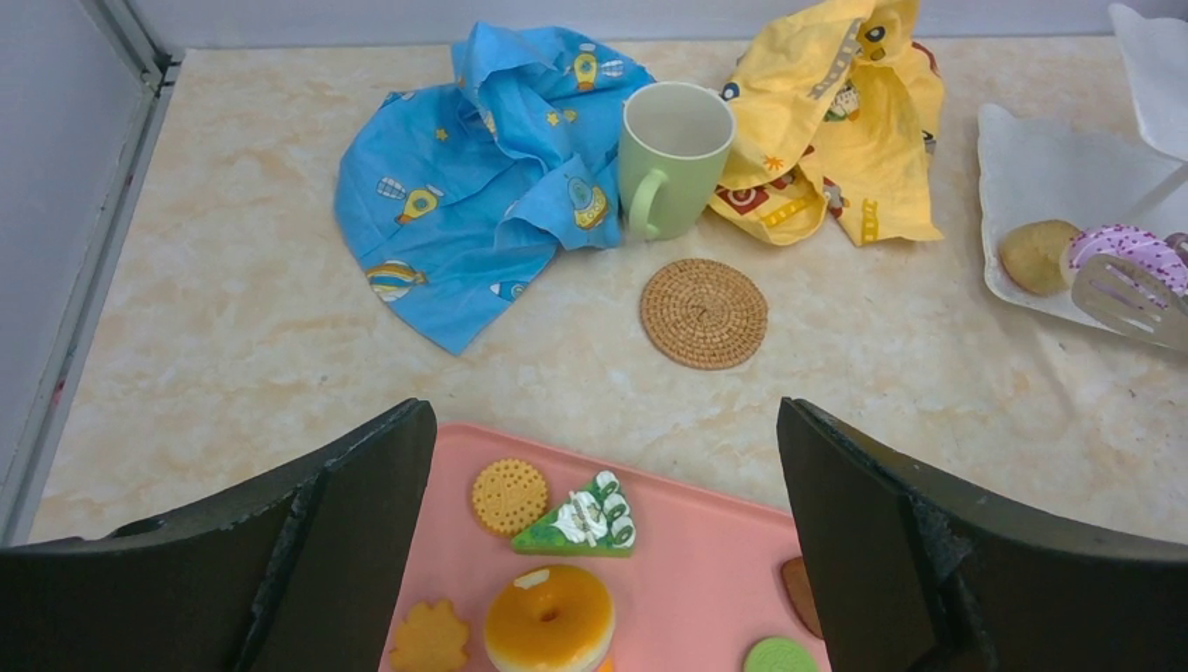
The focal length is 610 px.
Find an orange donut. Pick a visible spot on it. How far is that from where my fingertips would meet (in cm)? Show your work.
Where the fingertips would meet: at (603, 415), depth ≈ 14.9 cm
Orange donut: at (551, 616), depth ≈ 31.9 cm
Forward = object depth - fingertip depth = 31.9 - 14.9 = 17.0 cm
Right of the fingertips ≈ -2.8 cm
Down from the fingertips ≈ 12.9 cm
Total distance = √(forward² + right² + down²) = √(17.0² + (-2.8)² + 12.9²) = 21.5 cm
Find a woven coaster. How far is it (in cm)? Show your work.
Location: (703, 304)
Edges: (640, 314), (767, 314)
Size in the image = 767 - 640 = 127 px
Physical size ≈ 9.9 cm
Depth = focal length × physical size / size in the image = 610 × 9.9 / 127 = 47.6 cm
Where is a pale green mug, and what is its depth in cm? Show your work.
Location: (678, 118)
Edges: (665, 238), (683, 82)
Size in the image = √((683 - 665)² + (238 - 82)²) = 157 px
Physical size ≈ 11.7 cm
Depth = focal length × physical size / size in the image = 610 × 11.7 / 157 = 45.5 cm
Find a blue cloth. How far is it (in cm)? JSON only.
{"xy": [477, 175], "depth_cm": 50.0}
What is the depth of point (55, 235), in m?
0.480
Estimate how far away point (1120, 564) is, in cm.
5.0
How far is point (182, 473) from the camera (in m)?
0.379
